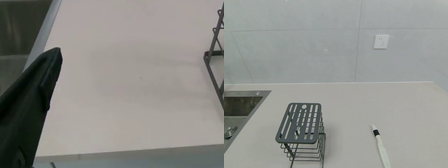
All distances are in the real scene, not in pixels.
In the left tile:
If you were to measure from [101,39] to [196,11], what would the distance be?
233 millimetres

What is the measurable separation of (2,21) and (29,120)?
0.620 metres

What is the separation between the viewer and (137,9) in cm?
54.1

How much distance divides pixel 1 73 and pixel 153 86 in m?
0.441

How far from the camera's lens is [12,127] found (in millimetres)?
82

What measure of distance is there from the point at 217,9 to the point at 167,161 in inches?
14.64

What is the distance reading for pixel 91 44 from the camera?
46.2 centimetres

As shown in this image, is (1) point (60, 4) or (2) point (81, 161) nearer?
(2) point (81, 161)

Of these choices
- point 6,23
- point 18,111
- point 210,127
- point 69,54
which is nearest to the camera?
point 18,111

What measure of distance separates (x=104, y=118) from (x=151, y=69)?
0.399 ft

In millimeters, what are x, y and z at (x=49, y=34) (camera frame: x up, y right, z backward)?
(101, -125, -496)

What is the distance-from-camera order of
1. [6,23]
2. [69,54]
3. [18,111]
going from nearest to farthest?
1. [18,111]
2. [69,54]
3. [6,23]

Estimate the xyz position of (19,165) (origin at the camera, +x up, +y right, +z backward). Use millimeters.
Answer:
(-27, -31, -85)

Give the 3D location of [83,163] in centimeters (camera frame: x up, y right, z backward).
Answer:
(-10.9, -3.9, -34.2)

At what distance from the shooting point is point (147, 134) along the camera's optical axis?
1.064 ft

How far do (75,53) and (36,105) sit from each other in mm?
357

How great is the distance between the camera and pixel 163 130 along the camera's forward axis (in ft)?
1.072

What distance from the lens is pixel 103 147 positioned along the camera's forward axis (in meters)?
0.318

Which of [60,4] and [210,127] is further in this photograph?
[60,4]

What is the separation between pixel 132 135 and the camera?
0.325 metres

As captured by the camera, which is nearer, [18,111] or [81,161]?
[18,111]

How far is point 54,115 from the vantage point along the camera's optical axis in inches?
14.13

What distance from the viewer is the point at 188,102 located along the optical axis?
1.161ft
